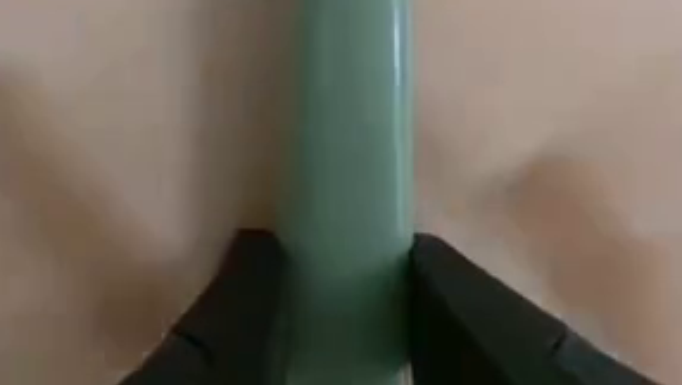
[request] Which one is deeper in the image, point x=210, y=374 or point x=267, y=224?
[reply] point x=267, y=224
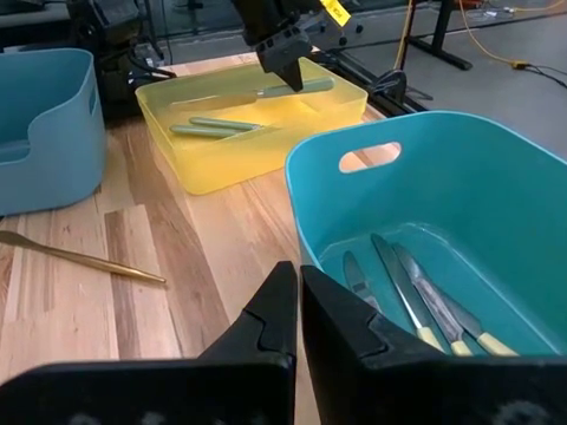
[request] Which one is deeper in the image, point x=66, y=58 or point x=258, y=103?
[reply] point x=258, y=103
